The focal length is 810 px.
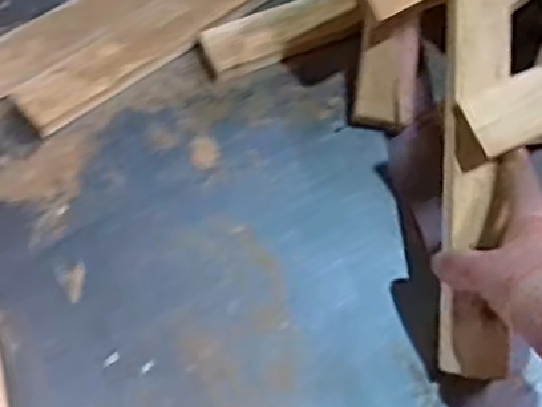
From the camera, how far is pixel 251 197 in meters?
0.70

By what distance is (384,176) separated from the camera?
0.72 metres

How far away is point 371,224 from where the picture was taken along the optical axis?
2.286 feet

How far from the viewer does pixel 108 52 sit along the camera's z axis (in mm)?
749

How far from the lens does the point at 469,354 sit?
2.049 ft

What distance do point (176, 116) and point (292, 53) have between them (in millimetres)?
131

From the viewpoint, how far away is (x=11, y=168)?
0.70 m

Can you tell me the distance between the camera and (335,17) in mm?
770

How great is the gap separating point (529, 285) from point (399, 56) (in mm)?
290

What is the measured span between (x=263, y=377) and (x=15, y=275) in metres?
0.21

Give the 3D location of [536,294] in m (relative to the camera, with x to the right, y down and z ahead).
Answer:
(0.177, 0.059, 0.538)

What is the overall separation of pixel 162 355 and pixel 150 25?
1.035ft

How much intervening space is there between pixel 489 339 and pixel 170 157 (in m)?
0.31

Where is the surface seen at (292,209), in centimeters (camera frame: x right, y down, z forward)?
(2.0, 0.4, 69.5)

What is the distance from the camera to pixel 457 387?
2.058 ft

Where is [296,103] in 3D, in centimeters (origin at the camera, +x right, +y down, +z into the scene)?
(2.6, -9.6, 76.1)

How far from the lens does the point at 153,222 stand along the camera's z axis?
685 millimetres
